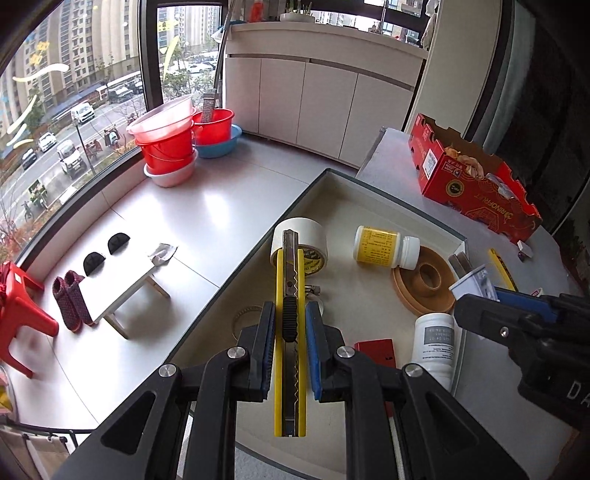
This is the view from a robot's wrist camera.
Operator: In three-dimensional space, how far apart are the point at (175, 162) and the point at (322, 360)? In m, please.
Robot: 1.20
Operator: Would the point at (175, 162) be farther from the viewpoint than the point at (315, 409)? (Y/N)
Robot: Y
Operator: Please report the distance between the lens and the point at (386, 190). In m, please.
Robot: 0.31
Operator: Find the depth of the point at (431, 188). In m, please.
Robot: 0.31
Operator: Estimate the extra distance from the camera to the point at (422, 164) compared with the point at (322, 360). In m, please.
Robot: 0.27
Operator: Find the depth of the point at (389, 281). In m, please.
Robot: 0.21
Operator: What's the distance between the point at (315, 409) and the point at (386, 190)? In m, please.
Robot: 0.30
